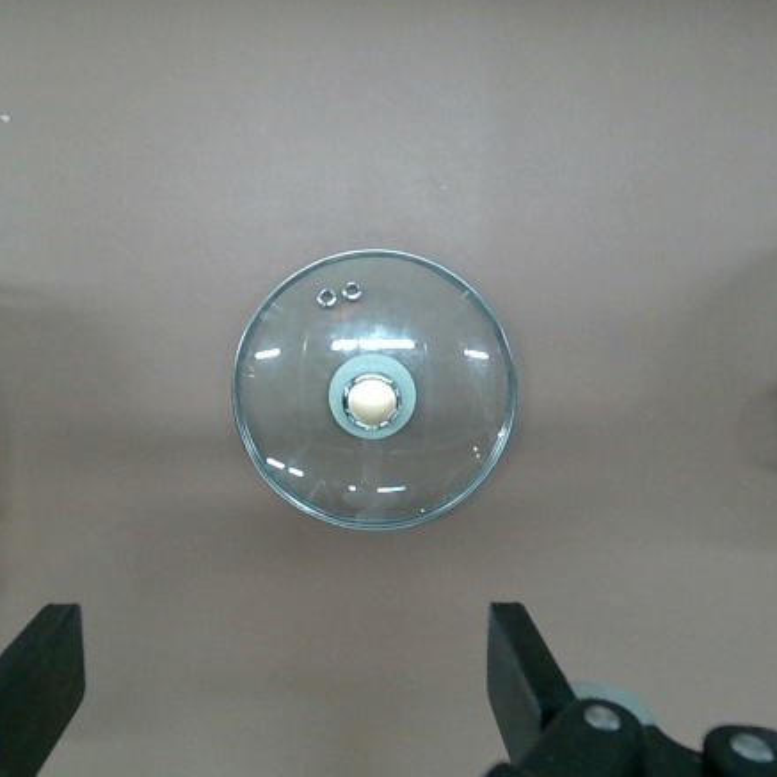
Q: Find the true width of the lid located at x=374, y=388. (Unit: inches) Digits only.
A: 9.4
